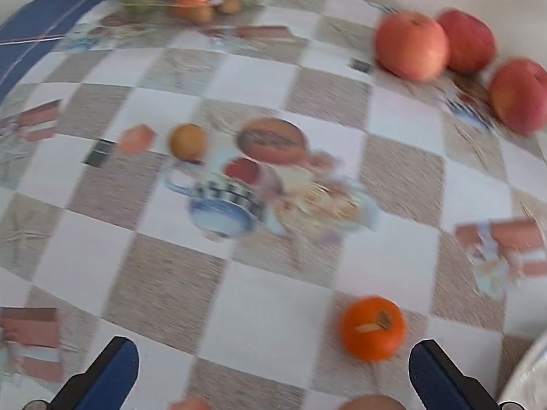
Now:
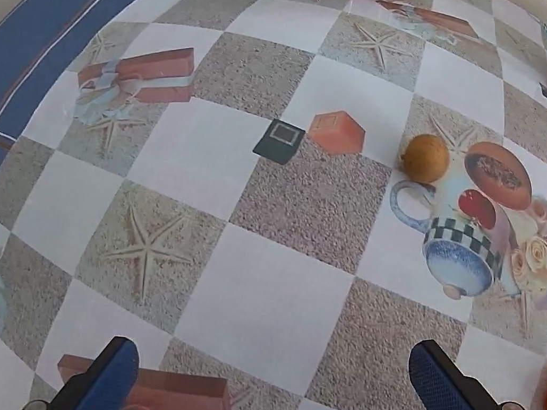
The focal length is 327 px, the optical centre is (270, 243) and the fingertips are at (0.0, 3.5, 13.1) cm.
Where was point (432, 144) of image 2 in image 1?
[181, 130]
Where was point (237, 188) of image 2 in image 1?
[70, 186]
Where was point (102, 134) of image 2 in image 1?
[5, 166]
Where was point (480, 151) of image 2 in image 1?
[252, 126]
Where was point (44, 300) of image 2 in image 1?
out of view
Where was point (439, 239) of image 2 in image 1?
[202, 198]
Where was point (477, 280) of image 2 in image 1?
[237, 225]
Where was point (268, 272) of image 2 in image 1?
[83, 236]
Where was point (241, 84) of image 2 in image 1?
[84, 119]
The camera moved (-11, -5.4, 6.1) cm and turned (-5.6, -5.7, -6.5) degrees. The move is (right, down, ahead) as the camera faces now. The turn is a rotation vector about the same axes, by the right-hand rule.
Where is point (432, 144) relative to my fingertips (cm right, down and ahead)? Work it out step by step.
In image 1: (181, 130)
Lens distortion: too large to triangulate
Estimated depth ≈ 14.2 cm
Right of the camera ≈ 8.0 cm
Down from the camera ≈ -4.9 cm
Offset = (right, down, depth) - fingertips = (8.0, -4.9, 14.2) - (0.0, 3.5, 13.1) = (8.0, -8.4, 1.1) cm
Between the fingers? no
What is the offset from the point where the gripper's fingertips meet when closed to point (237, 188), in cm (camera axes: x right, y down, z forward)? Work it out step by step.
In image 1: (70, 186)
Lens distortion: too large to triangulate
Estimated depth ≈ 16.7 cm
Right of the camera = (x - centre x) · depth / focal length = (237 - 270) · 16.7 / 327 = -1.7 cm
Down from the camera = (y - centre y) · depth / focal length = (188 - 243) · 16.7 / 327 = -2.8 cm
Offset = (right, down, depth) - fingertips = (-1.7, -2.8, 16.7) - (0.0, 3.5, 13.1) = (-1.7, -6.3, 3.6) cm
Between the fingers? no
